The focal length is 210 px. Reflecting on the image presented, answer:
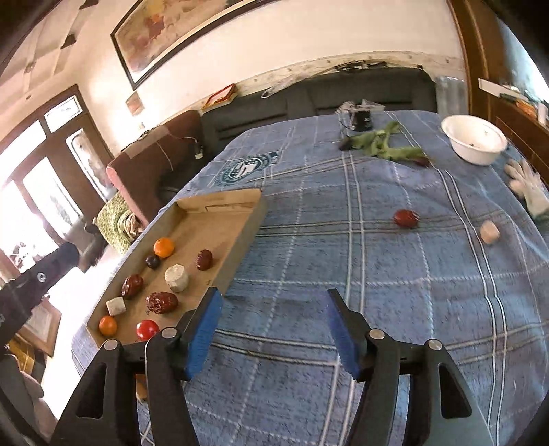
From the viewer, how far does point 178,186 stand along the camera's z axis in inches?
53.75

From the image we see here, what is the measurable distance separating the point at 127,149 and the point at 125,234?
914 millimetres

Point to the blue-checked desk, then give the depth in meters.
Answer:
[343, 274], 0.202 meters

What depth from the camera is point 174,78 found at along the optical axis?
4.704ft

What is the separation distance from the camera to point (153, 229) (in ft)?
1.13

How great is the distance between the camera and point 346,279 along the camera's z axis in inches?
7.76

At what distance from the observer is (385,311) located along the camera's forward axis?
0.16m

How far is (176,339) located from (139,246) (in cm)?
31.7

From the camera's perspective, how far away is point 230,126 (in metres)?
1.43

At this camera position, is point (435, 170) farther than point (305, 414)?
Yes

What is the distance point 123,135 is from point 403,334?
3.41 m

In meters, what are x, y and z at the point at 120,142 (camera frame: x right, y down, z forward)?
(-2.252, -1.408, 2.312)

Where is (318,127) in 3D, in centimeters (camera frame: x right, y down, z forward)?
(13.3, -30.8, 53.1)

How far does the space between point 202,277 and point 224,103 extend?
1.58 metres

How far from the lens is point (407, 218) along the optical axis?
20.6 cm

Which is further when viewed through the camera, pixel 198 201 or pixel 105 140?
pixel 105 140

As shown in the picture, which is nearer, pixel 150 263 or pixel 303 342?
pixel 303 342

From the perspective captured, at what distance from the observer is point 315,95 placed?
3.511 feet
